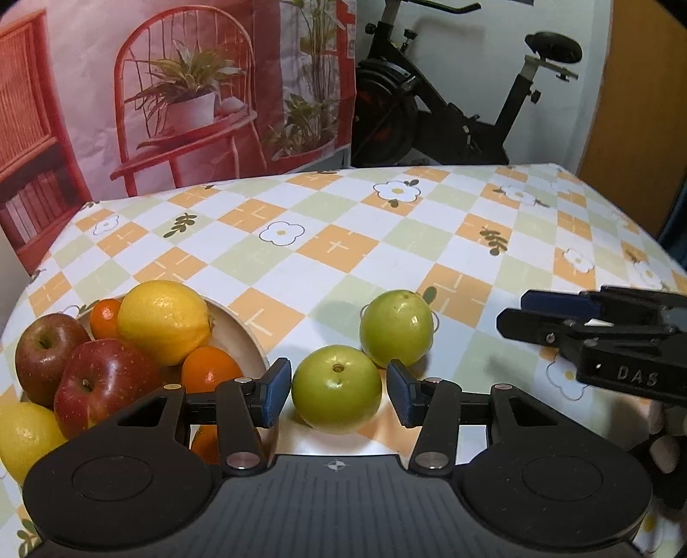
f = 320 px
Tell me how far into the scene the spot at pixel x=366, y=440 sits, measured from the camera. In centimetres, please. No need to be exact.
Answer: 15
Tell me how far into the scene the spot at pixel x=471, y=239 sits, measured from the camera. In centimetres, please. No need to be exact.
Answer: 27
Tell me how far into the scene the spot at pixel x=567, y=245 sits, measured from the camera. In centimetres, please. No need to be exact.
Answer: 27
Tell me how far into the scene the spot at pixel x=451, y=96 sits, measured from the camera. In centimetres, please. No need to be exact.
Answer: 110
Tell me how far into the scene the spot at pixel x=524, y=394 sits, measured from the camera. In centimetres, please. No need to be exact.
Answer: 8
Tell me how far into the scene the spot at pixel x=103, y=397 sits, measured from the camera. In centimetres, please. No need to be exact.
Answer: 10
